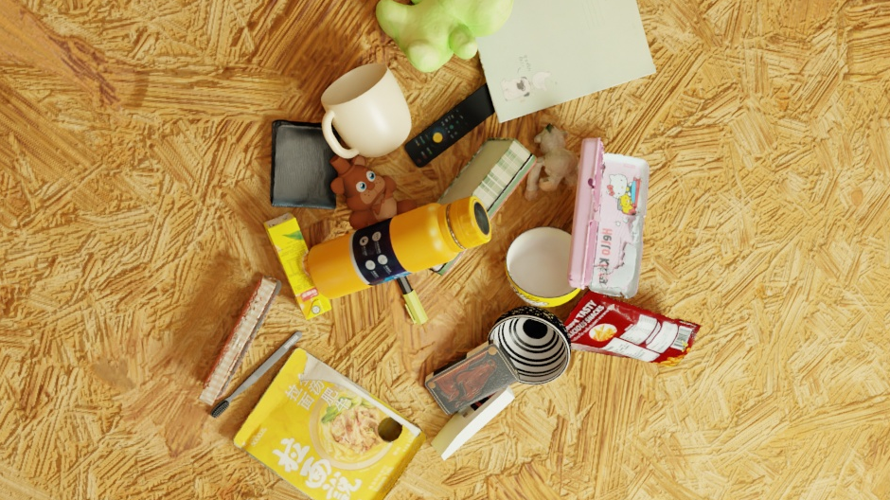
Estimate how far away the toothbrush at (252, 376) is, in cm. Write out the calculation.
Opposite edges: (211, 416), (301, 332)
True span across the line of sight ~ 17.0 cm
Span in pixels = sqrt((301 - 211)**2 + (416 - 332)**2) = 123 px
Focal length ~ 870 px
Distance = focal length * true span / span in pixels = 870 * 17.0 / 123 = 120.2 cm
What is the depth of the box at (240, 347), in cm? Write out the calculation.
Opposite edges: (273, 277), (205, 404)
True span across the line of sight ~ 19.0 cm
Span in pixels = sqrt((273 - 205)**2 + (404 - 277)**2) = 144 px
Distance = focal length * true span / span in pixels = 870 * 19.0 / 144 = 114.8 cm
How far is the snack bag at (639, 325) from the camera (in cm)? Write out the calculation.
Opposite edges: (568, 315), (687, 351)
True span across the line of sight ~ 18.6 cm
Span in pixels = sqrt((687 - 568)**2 + (351 - 315)**2) = 124 px
Distance = focal length * true span / span in pixels = 870 * 18.6 / 124 = 130.5 cm
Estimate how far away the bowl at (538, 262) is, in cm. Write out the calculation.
Opposite edges: (542, 226), (542, 307)
True span across the line of sight ~ 11.6 cm
Span in pixels = 307 - 226 = 81 px
Distance = focal length * true span / span in pixels = 870 * 11.6 / 81 = 124.6 cm
